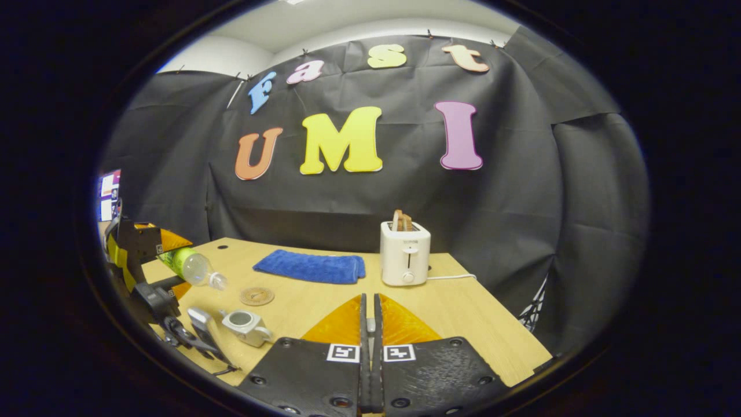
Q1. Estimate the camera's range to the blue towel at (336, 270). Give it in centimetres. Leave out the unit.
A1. 53.1

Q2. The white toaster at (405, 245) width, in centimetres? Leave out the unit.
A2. 12.4

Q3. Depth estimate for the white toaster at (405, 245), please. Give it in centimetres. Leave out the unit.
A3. 43.4

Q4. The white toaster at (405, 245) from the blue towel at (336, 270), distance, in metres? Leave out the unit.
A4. 0.239

